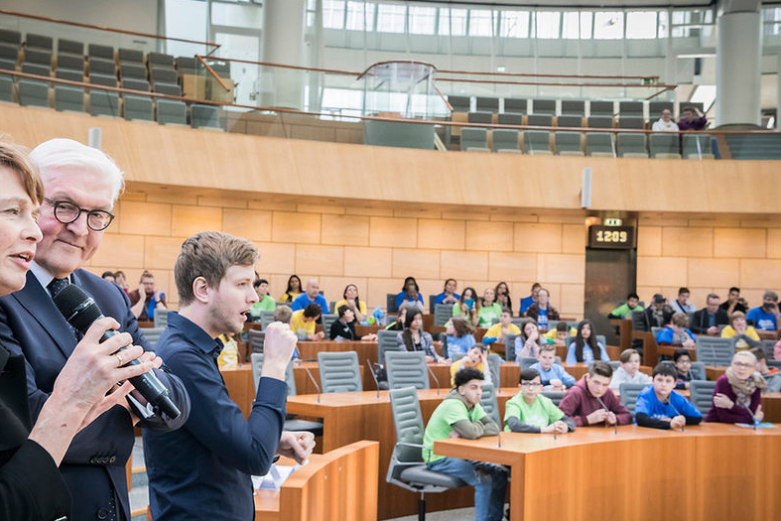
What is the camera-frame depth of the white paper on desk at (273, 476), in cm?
300.0
